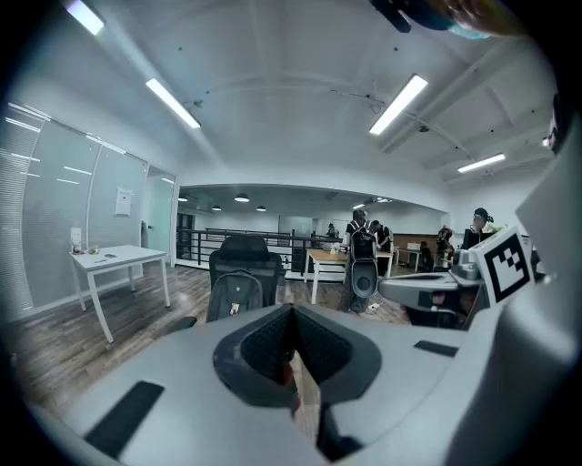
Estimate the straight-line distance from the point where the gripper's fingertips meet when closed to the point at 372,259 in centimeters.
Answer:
183.7

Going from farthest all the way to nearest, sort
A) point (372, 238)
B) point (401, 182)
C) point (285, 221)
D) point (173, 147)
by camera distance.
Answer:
point (285, 221), point (401, 182), point (173, 147), point (372, 238)

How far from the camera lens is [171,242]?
2.93 meters

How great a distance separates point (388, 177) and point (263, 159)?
3257 millimetres

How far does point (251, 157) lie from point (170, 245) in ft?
10.06

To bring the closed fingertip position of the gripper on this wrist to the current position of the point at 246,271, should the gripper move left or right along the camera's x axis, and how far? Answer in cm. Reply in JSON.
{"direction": "left", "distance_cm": 29.2}

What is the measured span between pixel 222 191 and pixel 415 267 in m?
8.08

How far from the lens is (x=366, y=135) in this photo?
2713 mm

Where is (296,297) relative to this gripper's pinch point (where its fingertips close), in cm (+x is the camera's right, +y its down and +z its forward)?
(12.0, 106.1, 218.7)

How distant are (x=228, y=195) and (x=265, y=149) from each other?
2.65 m

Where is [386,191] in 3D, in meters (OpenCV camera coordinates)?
(2.531, -1.117, 3.040)

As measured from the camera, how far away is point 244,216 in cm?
498.1

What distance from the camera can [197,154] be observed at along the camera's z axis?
2.97 m

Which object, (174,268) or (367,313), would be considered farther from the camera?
(174,268)

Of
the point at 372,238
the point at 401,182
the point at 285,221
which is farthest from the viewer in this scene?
the point at 285,221

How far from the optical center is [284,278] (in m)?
2.80

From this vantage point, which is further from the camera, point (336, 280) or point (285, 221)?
point (285, 221)

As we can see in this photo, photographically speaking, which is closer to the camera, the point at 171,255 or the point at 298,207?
the point at 171,255

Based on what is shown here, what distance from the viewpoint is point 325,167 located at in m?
3.01

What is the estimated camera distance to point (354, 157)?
2.94 m

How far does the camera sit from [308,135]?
2836 mm

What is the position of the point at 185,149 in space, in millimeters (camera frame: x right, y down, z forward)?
(-2822, -2311, 2839)

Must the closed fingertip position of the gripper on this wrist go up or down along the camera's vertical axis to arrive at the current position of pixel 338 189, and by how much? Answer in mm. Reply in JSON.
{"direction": "up", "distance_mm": 1119}

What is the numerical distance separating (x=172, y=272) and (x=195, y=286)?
3.512 ft

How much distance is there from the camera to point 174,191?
2.90 meters

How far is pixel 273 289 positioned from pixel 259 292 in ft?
0.50

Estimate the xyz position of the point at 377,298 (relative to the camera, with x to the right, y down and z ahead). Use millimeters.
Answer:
(1637, 1202, 2148)
